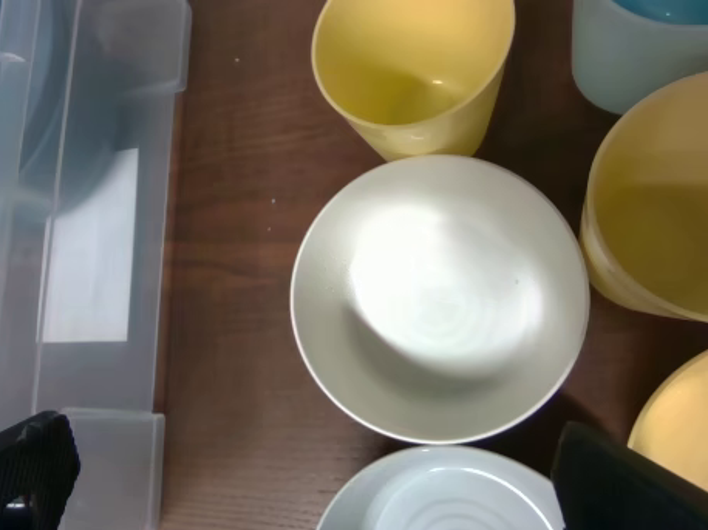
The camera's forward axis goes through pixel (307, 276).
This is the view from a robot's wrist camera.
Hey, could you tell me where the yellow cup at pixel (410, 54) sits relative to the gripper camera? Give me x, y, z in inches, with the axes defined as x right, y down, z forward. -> [2.0, -4.3, 9.6]
